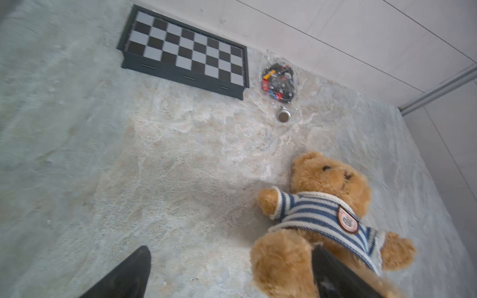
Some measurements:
1. What is the vertical displacement of the chessboard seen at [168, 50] from the gripper axis in the gripper's own frame?
Up 4.7 in.
2. how far left or right do the fingers have to go to be in line with the chessboard
Left 4.5 in.
3. The small knitted blue-and-white striped shirt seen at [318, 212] within 18 in of the fingers' ends? (yes/no)
Yes.
4. Robot, how far forward along the approach axis is the chessboard from your fingertips?
Around 12.3 in.
